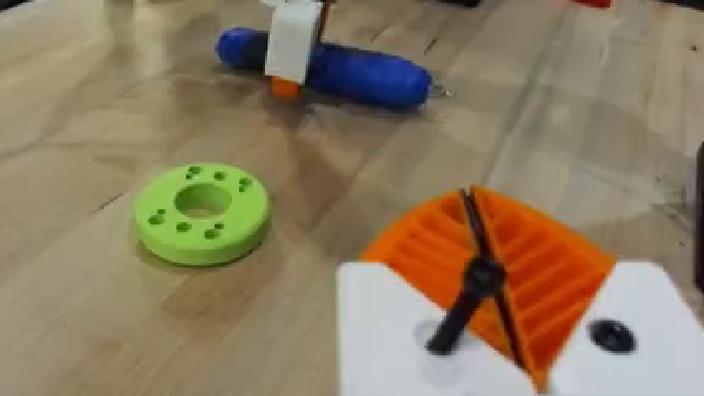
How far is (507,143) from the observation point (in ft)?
1.771

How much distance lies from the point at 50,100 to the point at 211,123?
0.144m

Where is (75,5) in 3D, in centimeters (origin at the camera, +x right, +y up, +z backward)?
(-31.5, 21.9, -67.0)

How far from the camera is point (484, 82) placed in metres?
0.626

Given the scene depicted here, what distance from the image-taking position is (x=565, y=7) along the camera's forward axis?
0.818m

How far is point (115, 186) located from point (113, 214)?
32 millimetres

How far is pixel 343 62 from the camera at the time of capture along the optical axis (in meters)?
0.543

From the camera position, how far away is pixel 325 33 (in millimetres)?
676

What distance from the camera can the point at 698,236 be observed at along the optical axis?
0.453m

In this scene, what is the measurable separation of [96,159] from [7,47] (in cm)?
22.3

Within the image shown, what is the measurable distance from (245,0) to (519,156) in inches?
15.59

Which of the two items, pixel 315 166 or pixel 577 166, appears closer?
pixel 315 166

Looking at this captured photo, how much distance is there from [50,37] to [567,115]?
1.720 feet

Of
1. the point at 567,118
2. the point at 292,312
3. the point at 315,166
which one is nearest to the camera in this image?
the point at 292,312

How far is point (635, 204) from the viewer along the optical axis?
19.26 inches

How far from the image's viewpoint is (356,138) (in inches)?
20.43

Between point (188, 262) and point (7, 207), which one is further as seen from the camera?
point (7, 207)

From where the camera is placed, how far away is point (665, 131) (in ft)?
1.919

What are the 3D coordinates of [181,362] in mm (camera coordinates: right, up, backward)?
(-94, -90, -329)

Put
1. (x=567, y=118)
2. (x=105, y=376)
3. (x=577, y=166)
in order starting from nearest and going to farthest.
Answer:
(x=105, y=376)
(x=577, y=166)
(x=567, y=118)

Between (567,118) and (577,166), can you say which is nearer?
(577,166)

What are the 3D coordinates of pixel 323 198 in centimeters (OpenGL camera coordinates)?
(-2.1, 0.0, -45.2)

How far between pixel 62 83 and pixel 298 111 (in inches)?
8.61
